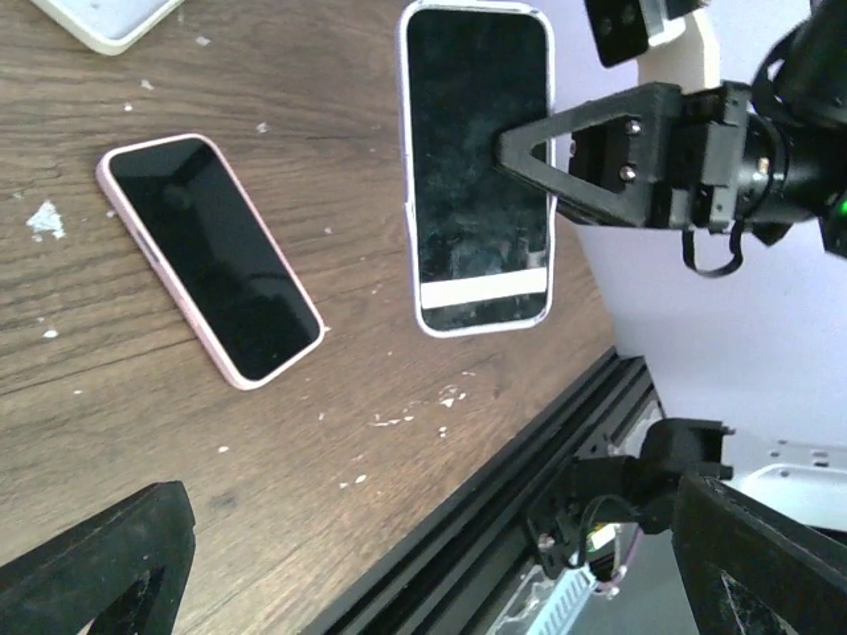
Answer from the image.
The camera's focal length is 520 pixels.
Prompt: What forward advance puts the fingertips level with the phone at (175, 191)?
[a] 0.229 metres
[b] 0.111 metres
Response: [a]

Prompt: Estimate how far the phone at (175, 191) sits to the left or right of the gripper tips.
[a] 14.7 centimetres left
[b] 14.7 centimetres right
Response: [a]

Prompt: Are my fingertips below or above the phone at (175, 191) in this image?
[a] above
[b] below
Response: [b]

